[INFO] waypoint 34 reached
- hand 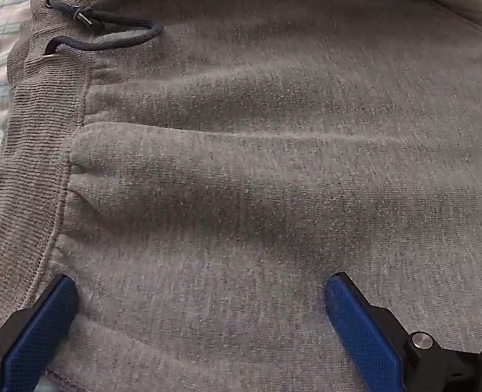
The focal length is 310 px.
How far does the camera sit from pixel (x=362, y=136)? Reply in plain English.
13.5 centimetres, roughly.
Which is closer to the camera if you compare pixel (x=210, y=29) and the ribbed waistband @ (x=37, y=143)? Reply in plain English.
The ribbed waistband @ (x=37, y=143) is in front.
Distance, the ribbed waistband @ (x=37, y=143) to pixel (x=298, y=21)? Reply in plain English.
approx 14.8 centimetres
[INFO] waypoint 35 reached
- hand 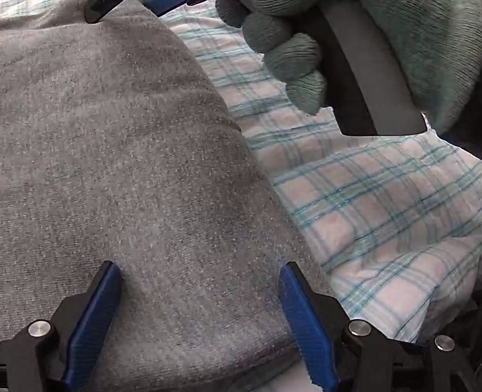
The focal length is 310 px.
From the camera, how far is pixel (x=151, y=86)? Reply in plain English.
Estimated at 16.1 centimetres.
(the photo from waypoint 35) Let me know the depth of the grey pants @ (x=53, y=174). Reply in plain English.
About 11.8 centimetres.
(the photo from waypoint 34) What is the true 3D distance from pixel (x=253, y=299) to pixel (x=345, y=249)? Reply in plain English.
They're about 4.0 centimetres apart.
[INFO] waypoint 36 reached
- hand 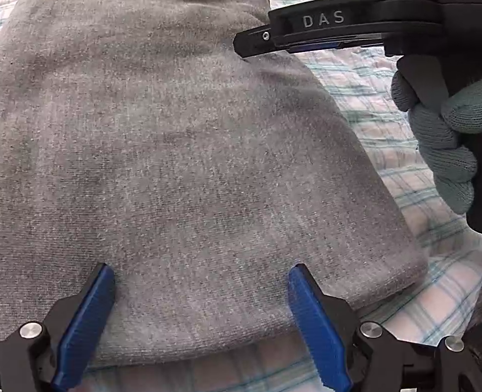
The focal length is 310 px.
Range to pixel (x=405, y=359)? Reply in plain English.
It's roughly 6.9 centimetres from the lens.
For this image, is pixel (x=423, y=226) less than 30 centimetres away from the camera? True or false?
true
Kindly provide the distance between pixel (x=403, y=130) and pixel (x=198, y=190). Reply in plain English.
Just about 24.4 centimetres.
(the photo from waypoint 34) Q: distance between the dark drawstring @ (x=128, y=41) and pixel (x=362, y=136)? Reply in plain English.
It's about 12.5 centimetres.
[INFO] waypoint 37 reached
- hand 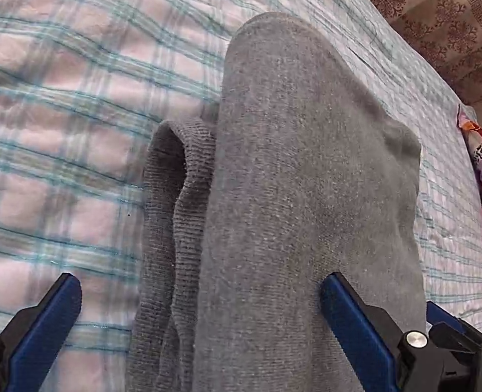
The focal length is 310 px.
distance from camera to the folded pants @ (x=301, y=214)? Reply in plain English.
Close to 10.3 centimetres.
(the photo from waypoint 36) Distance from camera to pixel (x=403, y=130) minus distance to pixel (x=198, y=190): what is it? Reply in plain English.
Pixel (x=403, y=130) is farther by 14.5 centimetres.
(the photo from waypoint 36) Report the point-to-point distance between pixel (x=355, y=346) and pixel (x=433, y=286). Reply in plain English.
Around 11.7 centimetres.
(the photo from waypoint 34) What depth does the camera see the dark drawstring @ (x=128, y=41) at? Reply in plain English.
Roughly 13.6 centimetres.
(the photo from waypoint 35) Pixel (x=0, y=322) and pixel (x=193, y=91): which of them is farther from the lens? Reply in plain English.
Pixel (x=193, y=91) is deeper.
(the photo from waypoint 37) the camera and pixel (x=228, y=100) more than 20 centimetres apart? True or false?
false
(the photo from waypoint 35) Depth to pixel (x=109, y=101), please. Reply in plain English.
14.7 centimetres or so.
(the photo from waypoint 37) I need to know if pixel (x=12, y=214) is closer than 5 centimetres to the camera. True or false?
false
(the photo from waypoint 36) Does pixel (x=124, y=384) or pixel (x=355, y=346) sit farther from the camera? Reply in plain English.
Pixel (x=124, y=384) is further.
